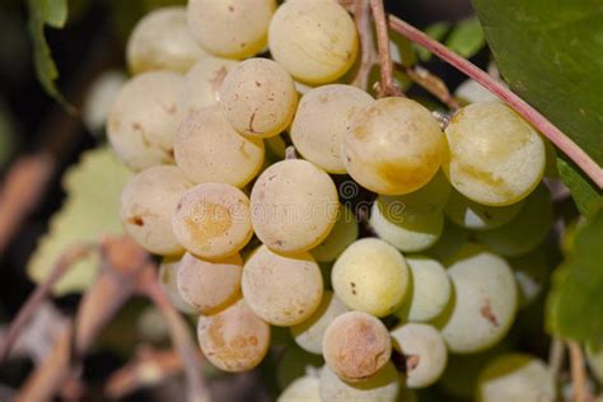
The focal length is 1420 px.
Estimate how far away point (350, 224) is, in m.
0.23
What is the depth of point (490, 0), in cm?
21.8
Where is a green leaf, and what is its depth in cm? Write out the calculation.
Location: (82, 219)
Opposite edges: (52, 290), (111, 150)
Size in pixels = sqrt((111 - 52)^2 + (290 - 150)^2) = 152 px
Real size ≈ 3.4 cm
Depth = focal length * real size / size in pixels = 1420 * 3.4 / 152 = 31.8 cm
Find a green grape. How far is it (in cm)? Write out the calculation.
Location: (478, 300)
Opposite edges: (470, 353), (486, 251)
Size in pixels = sqrt((486 - 470)^2 + (353 - 251)^2) = 103 px
Real size ≈ 1.8 cm
Depth = focal length * real size / size in pixels = 1420 * 1.8 / 103 = 24.8 cm
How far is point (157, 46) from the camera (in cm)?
25.5
